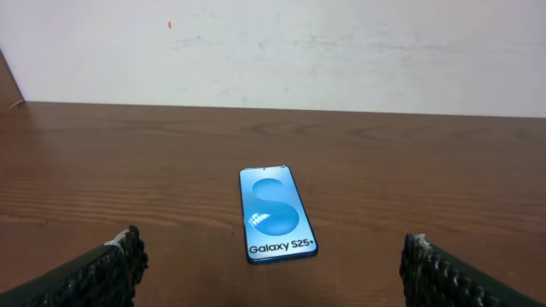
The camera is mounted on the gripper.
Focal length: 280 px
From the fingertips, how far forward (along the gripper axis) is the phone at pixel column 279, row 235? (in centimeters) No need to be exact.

About 16 cm along the axis.

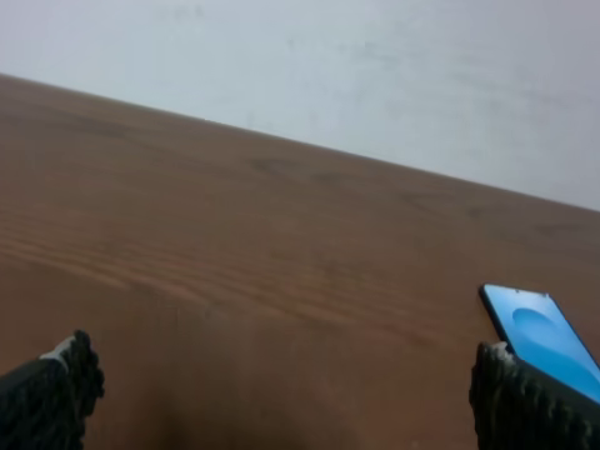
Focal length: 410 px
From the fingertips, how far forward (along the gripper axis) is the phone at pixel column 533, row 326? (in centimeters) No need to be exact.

About 21 cm along the axis.

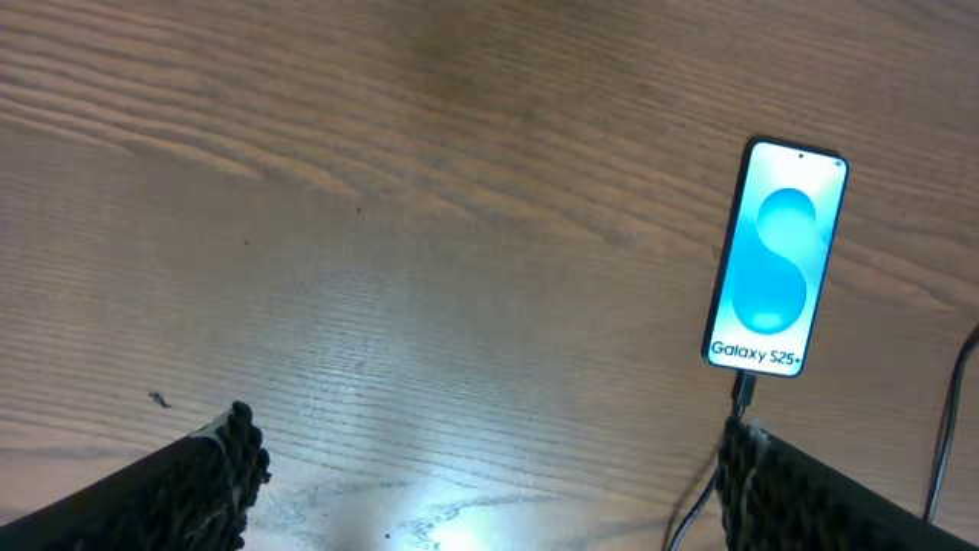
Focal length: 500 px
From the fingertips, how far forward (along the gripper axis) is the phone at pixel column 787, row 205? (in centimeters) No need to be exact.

About 25 cm along the axis.

